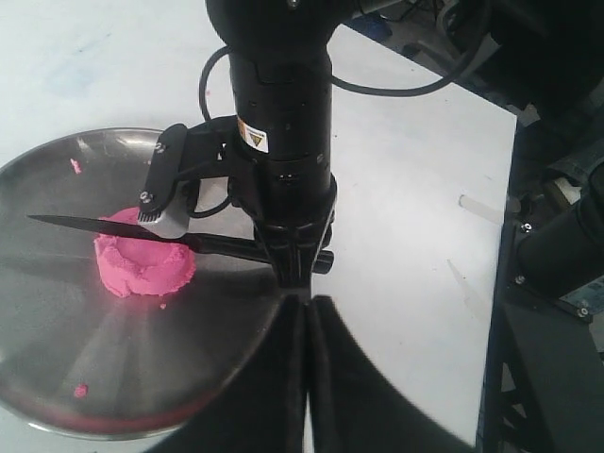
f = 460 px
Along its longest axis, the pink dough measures seven centimetres.
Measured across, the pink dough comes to four centimetres.
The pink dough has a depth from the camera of thirty-four centimetres.
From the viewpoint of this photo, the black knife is thirty-six centimetres away.
